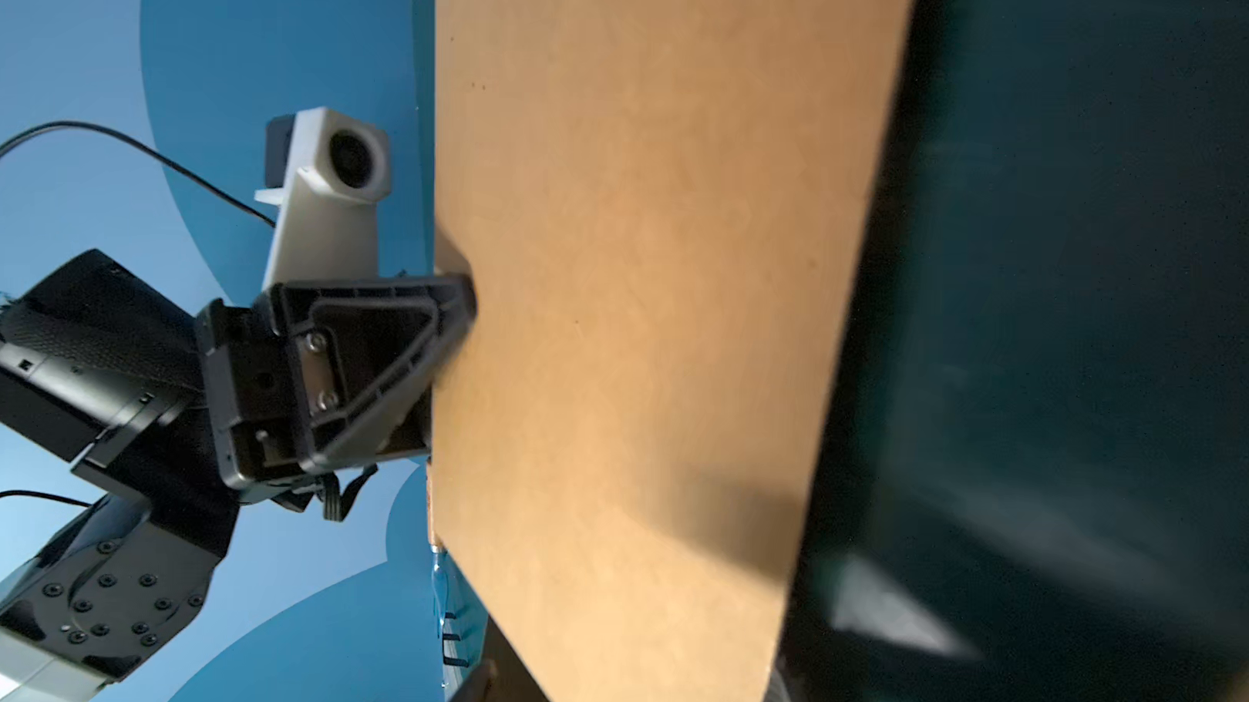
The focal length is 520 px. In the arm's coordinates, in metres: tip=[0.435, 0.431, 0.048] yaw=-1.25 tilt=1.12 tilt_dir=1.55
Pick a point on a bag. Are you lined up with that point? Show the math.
Bag: at (644, 290)
Going straight down, the gripper lands at: (716, 665)
Gap right in the image ~ -0.016 m
Gap up in the image ~ 0.070 m
Image right, in the arm's axes = (cos(yaw), sin(yaw)) = (cos(-1.25), sin(-1.25)) = (0.315, -0.949)
Image up, in the arm's axes = (-sin(yaw), cos(yaw)) = (0.949, 0.315)
Move = gap right * image right + gap up * image up = -0.016 * (0.315, -0.949) + 0.070 * (0.949, 0.315) = (0.061, 0.037) m
Target = tip + move = (0.435, 0.431) + (0.061, 0.037) = (0.496, 0.468) m
Distance to move = sqrt(0.061**2 + 0.037**2) = 0.071 m
Lined up (within 0.02 m)? 0.071 >= 0.02, so no
